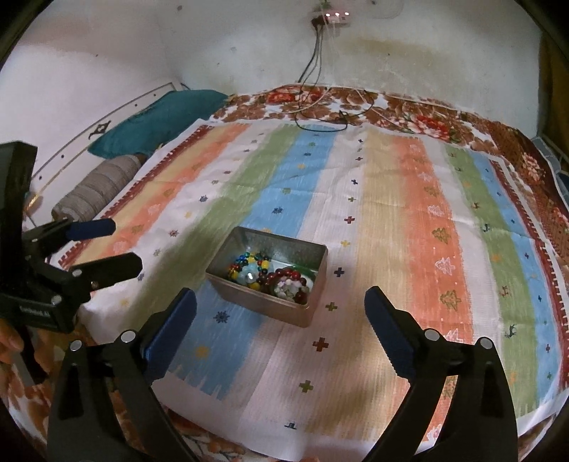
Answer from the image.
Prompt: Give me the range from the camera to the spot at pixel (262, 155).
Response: Roughly 59.6 centimeters from the viewpoint.

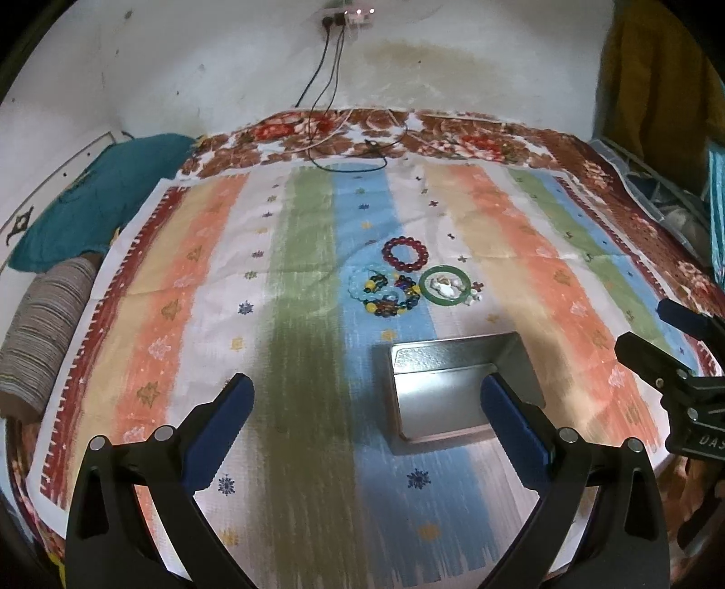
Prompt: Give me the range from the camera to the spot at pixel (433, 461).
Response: Roughly 23.6 centimeters from the viewpoint.

